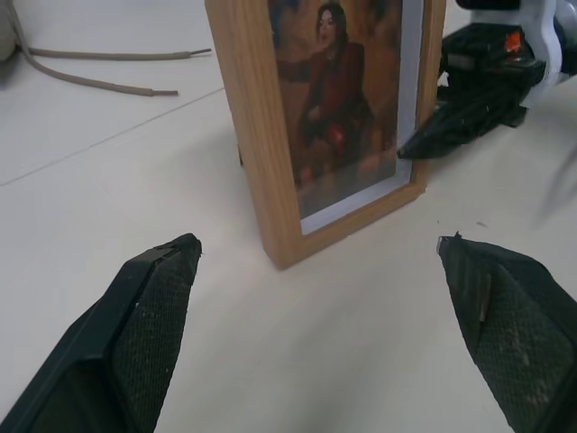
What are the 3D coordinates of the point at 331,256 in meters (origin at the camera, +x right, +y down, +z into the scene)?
(0.025, 0.023, 0.208)

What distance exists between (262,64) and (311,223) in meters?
0.09

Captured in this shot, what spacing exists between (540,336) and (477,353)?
22mm

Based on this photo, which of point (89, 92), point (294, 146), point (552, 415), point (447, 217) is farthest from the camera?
point (89, 92)

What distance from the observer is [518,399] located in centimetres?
6.8

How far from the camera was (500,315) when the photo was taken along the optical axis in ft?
0.24

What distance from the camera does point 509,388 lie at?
2.77 inches

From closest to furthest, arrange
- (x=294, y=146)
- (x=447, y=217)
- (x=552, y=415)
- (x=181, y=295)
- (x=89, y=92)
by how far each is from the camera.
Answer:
1. (x=552, y=415)
2. (x=181, y=295)
3. (x=294, y=146)
4. (x=447, y=217)
5. (x=89, y=92)

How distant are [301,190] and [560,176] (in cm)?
19.7

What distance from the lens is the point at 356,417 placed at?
0.505 feet

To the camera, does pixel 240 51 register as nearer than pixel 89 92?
Yes

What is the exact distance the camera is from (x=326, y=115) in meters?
0.18

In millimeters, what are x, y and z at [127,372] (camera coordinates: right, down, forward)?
(-28, 27, 62)

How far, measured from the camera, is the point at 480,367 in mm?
81

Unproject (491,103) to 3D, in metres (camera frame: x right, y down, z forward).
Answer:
(0.116, -0.065, 0.200)

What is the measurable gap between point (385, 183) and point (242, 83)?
11.6cm

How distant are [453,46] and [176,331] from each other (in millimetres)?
229

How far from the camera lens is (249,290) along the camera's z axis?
0.635ft

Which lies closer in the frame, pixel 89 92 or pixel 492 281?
pixel 492 281

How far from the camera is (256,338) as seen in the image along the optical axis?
0.18 meters

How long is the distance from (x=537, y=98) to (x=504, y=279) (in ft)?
0.64

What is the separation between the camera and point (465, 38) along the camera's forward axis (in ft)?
0.71

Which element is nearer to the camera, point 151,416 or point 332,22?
point 151,416
